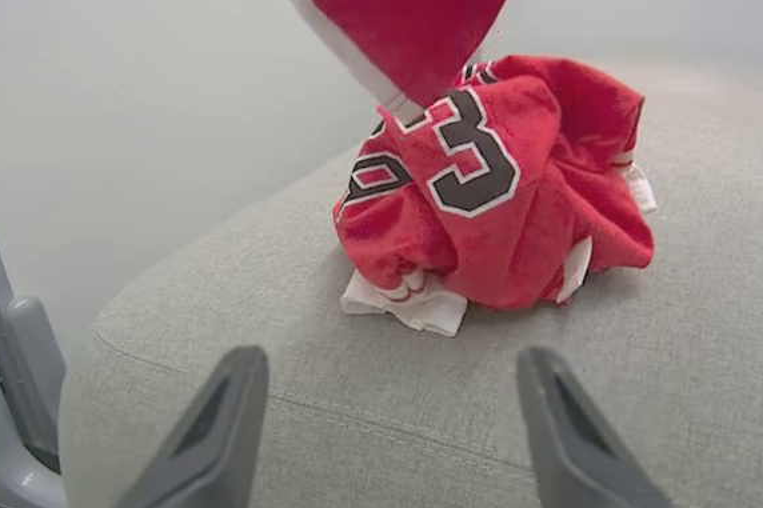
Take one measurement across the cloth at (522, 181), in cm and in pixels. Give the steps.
Actual size ≈ 15.0 cm
Opposite edges: (343, 195), (621, 174)
Apparent size = sqrt((621 - 343)^2 + (195 - 174)^2) = 279 px
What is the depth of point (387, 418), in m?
0.316
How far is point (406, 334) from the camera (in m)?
0.348
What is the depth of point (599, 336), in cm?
33.2
